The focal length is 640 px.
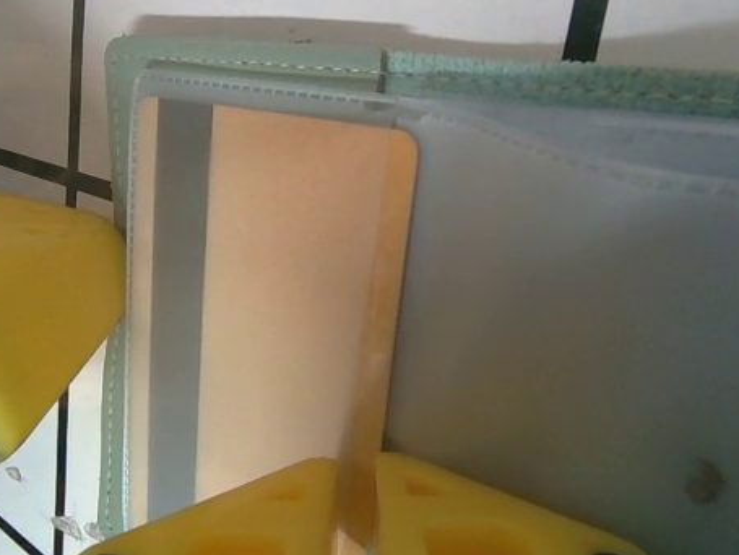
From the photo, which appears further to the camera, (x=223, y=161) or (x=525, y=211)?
(x=223, y=161)

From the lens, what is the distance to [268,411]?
0.337ft

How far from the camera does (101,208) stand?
0.422ft

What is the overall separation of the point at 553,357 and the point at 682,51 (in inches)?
1.47

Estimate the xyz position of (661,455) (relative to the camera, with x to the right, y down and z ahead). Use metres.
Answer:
(0.033, 0.020, 0.074)

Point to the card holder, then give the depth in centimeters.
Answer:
(601, 297), 7.4 centimeters

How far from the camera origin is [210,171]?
0.331ft

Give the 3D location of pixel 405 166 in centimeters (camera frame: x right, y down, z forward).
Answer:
(0.5, -1.4, 8.3)

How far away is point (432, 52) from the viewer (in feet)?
0.280

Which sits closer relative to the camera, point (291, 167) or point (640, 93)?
point (640, 93)

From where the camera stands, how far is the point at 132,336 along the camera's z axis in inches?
4.69

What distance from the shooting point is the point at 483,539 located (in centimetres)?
7.2

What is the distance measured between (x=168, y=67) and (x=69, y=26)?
0.038 m

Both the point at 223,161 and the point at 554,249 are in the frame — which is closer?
the point at 554,249

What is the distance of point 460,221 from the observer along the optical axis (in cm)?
8.1

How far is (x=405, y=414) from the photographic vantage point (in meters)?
0.091

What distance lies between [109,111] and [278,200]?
0.051 metres

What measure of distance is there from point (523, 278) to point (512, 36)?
0.099 feet
